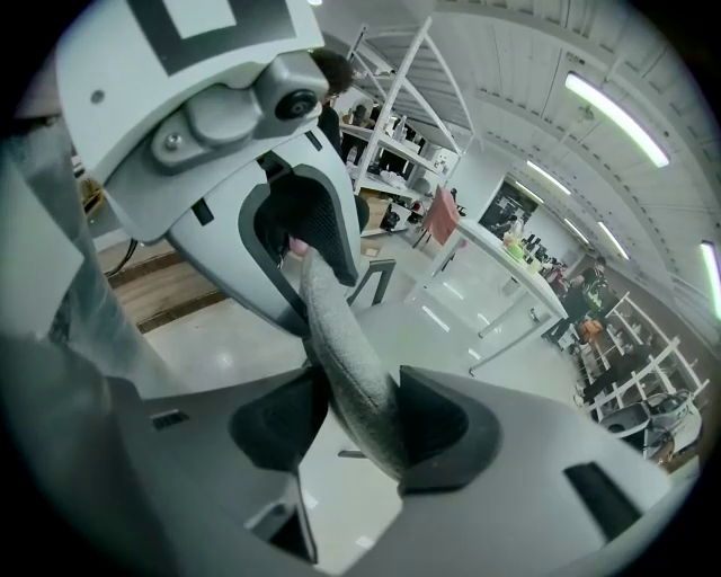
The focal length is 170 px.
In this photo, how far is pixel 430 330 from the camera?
1264 millimetres

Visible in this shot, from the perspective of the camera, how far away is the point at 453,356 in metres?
1.151

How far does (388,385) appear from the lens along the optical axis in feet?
0.272

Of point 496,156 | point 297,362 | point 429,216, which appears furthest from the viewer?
point 496,156

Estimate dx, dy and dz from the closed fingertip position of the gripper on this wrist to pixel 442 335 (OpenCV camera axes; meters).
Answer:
(0.649, 0.369, 1.167)

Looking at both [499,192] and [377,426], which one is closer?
[377,426]

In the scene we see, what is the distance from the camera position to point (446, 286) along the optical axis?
6.088 ft

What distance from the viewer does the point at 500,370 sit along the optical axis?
1.181 metres

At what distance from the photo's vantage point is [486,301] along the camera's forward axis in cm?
199.7

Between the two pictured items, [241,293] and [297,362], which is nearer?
[241,293]

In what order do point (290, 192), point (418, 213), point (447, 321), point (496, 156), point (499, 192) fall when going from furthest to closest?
point (499, 192) → point (496, 156) → point (418, 213) → point (447, 321) → point (290, 192)

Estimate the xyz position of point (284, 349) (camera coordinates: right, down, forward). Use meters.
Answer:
(-0.412, 0.348, 0.806)

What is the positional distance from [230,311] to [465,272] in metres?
2.860

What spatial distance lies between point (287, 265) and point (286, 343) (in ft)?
2.149

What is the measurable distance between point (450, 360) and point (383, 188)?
1519 millimetres

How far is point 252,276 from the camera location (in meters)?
0.074

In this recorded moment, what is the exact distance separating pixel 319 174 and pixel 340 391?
0.129 m

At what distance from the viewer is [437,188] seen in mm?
1836

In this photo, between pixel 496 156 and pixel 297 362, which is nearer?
pixel 297 362

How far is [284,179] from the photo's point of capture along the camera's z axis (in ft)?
0.302

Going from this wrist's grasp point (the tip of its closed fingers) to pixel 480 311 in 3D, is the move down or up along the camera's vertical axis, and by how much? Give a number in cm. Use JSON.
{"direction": "down", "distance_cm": 28.1}

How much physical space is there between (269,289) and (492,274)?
3918mm

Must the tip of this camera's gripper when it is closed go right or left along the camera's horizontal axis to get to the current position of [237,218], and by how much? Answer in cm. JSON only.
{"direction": "left", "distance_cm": 5.1}

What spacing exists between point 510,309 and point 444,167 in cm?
220.8

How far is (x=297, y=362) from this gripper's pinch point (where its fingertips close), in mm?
837

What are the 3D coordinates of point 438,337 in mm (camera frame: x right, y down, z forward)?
(596, 427, 1239)

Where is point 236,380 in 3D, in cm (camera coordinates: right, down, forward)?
(-59.3, 45.2, 61.5)
